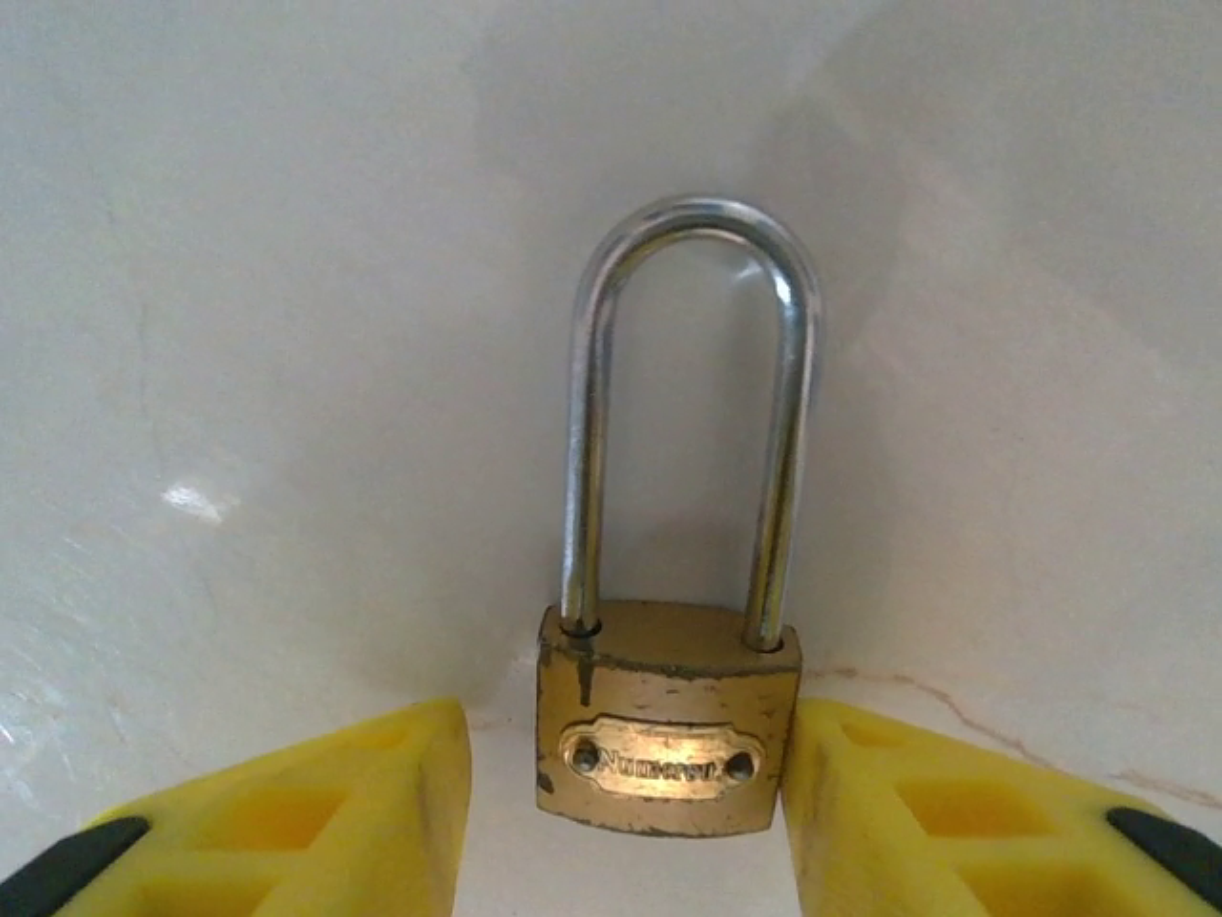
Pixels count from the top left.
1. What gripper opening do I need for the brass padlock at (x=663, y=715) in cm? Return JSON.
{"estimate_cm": 2.5}
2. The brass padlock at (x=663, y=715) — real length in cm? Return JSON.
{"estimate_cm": 7.2}
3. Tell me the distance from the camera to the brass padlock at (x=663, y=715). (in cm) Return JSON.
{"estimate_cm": 8.3}
